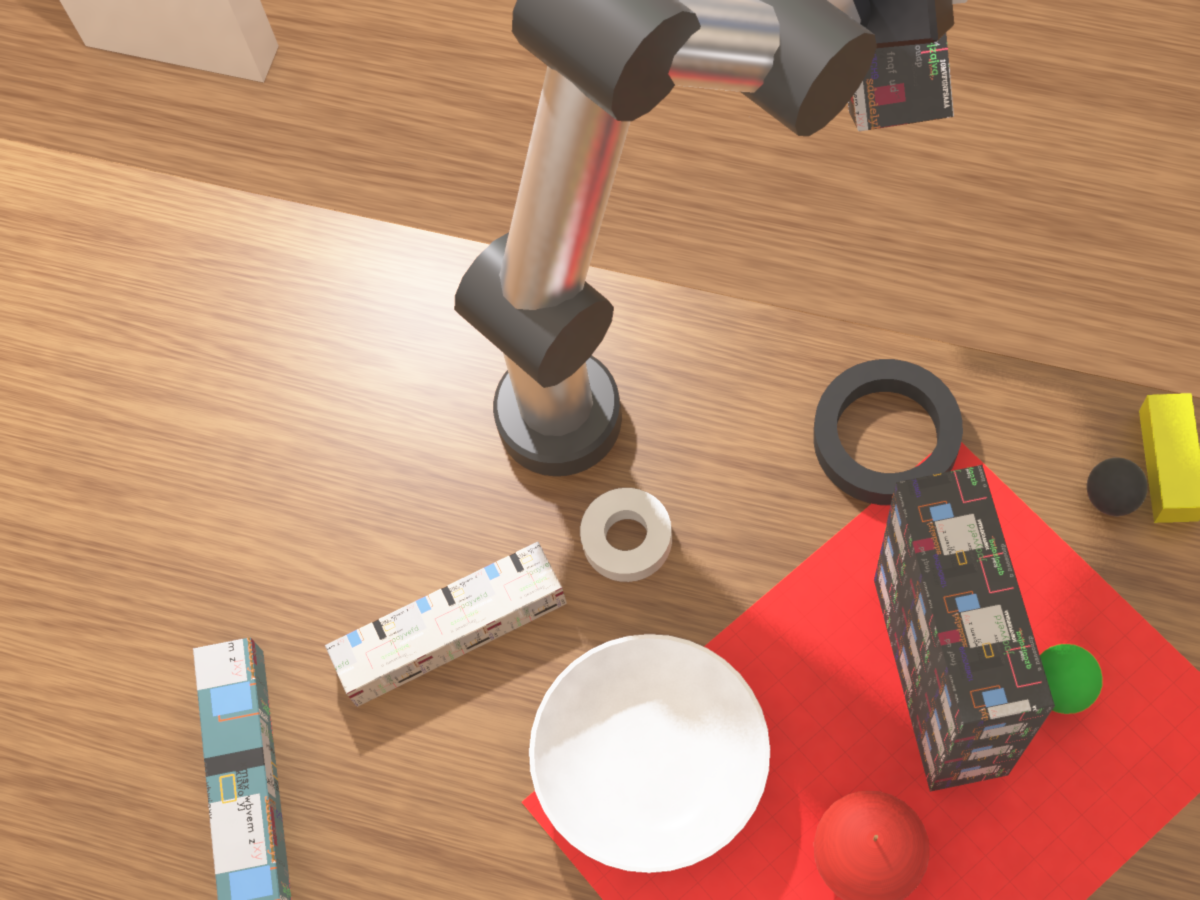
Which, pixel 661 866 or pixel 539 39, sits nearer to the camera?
pixel 539 39

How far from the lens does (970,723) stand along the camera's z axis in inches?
41.43

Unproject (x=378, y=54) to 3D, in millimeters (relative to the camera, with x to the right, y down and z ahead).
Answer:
(-289, -516, 2315)

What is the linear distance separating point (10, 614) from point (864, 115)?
0.735 m

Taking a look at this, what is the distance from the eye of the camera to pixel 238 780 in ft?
4.053

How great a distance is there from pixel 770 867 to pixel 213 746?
0.398m

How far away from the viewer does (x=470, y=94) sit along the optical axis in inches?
89.83

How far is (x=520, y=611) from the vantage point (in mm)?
1274

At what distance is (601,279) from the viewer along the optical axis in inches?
55.41

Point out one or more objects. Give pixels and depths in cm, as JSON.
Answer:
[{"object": "ball", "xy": [1072, 677], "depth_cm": 121.0}]

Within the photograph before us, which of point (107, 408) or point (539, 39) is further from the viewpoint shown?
point (107, 408)

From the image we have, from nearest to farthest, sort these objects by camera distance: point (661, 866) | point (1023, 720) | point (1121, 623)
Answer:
point (1023, 720), point (661, 866), point (1121, 623)

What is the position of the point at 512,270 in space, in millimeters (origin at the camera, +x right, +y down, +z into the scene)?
(-56, -115, 1137)

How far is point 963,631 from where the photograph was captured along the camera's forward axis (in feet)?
3.519

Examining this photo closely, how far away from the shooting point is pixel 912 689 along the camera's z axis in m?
1.217

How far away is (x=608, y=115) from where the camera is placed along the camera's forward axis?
1025mm

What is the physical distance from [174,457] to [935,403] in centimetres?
58.3

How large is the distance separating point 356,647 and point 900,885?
411mm
